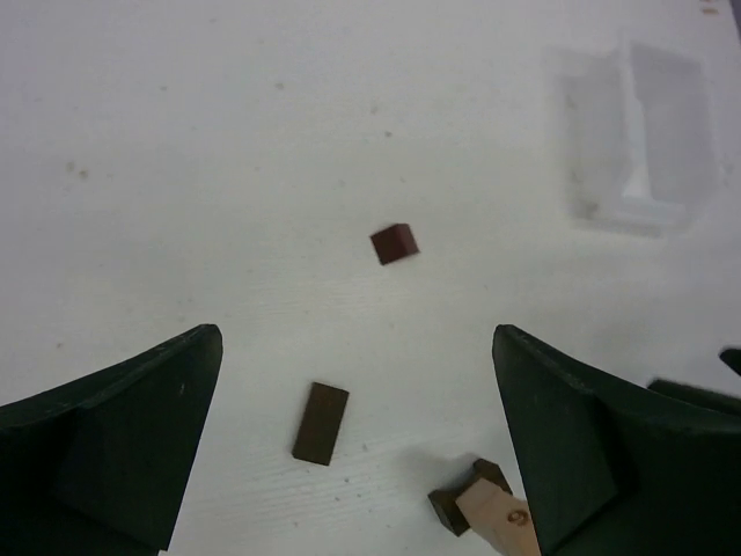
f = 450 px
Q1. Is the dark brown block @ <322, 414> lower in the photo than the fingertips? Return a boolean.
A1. true

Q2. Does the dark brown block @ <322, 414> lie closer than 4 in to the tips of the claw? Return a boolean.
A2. false

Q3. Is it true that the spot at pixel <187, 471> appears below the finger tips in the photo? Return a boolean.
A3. true

